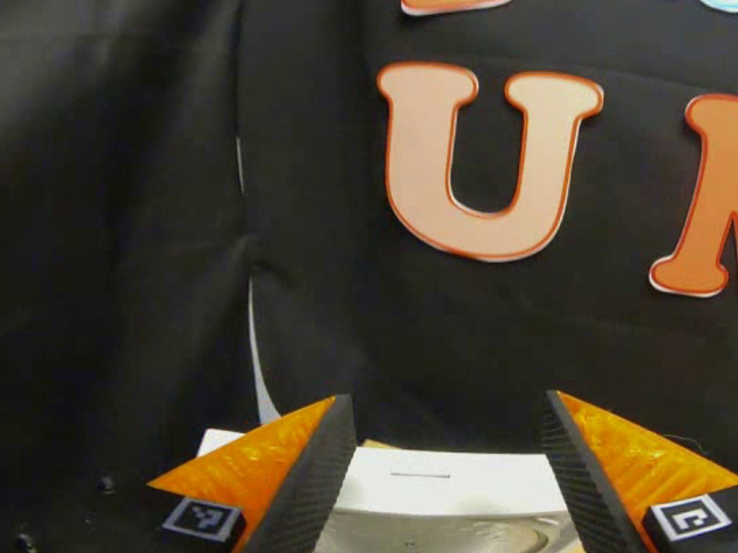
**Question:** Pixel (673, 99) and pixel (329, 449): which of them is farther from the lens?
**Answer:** pixel (673, 99)

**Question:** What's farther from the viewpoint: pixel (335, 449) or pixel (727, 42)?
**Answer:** pixel (727, 42)

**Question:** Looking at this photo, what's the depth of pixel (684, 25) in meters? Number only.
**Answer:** 0.337

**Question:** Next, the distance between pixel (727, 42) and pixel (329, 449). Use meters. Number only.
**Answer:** 0.613

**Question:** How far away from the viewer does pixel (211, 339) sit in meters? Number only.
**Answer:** 0.706

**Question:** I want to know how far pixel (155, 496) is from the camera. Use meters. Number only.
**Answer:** 0.080

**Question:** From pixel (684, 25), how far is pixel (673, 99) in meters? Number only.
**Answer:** 0.118

